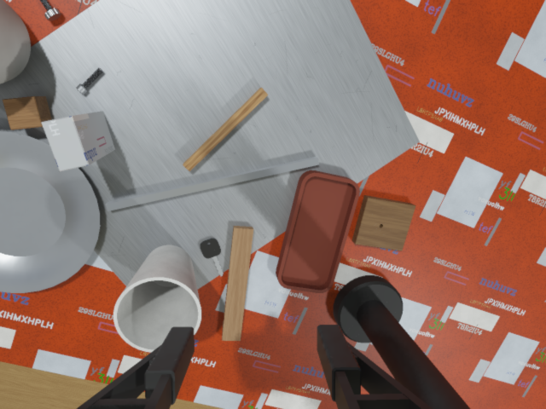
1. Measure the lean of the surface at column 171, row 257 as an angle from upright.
6°.
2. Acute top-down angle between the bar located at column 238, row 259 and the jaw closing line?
83°.
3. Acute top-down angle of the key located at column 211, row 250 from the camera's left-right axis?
72°.
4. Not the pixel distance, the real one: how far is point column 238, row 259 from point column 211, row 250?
3.4 cm.
